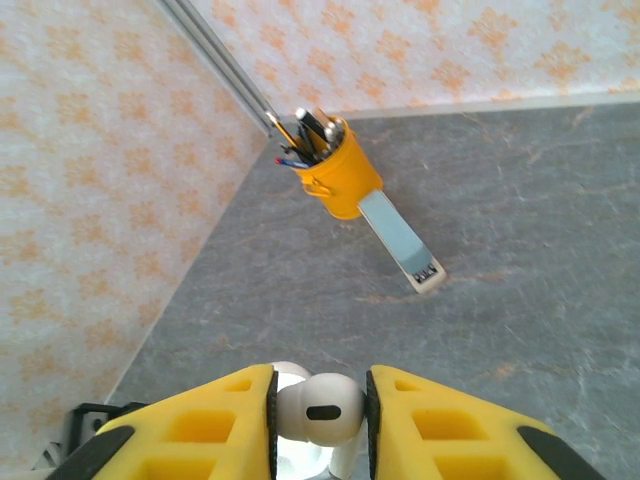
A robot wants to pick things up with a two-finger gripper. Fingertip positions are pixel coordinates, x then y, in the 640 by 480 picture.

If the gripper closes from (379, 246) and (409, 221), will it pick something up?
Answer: Yes

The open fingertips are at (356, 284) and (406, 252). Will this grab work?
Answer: No

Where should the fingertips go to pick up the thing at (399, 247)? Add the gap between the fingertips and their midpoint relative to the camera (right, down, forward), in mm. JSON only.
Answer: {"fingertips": [[376, 248], [415, 221]], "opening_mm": 57, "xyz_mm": [87, -2, 474]}

